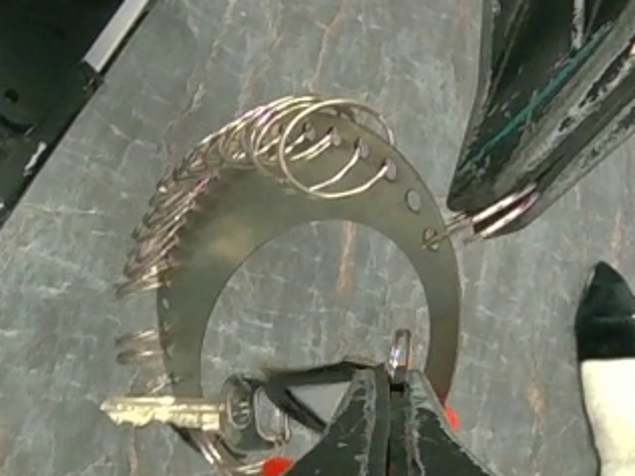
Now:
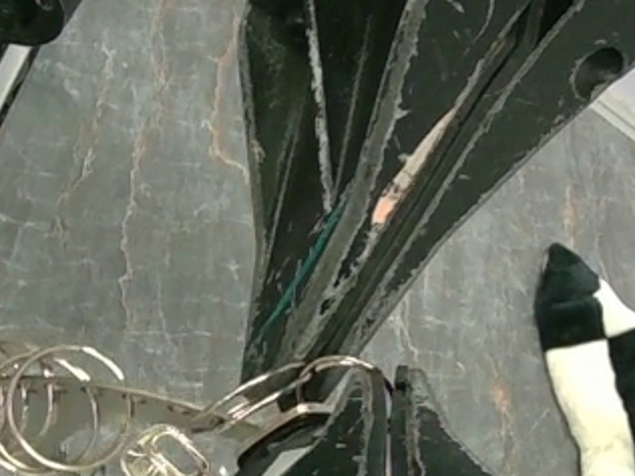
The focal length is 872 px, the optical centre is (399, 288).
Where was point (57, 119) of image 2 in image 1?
[176, 50]
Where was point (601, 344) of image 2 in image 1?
out of view
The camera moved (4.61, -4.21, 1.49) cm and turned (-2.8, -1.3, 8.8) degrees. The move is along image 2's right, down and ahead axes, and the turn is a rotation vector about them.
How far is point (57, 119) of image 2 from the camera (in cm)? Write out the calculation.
In image 1: (176, 50)
Lens distortion: small
Without the rotation = (176, 50) rotated by (2.8, 1.3, -8.8) degrees = (157, 41)
Disparity in x = 157 − 57 = 100 px
Pixels from centre = 157 − 399 = -242 px
Depth = (focal length × move right − pixels from centre × move ahead) ÷ disparity = (872 × 4.61 − (-242) × 1.49) ÷ 100 = (4019.92 − (-360.58)) ÷ 100 = 4380.5 ÷ 100 = 43.8 cm
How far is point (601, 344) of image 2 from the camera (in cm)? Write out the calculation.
In image 1: out of view, so can't triangulate
Depth by eye ≈ 58.2 cm
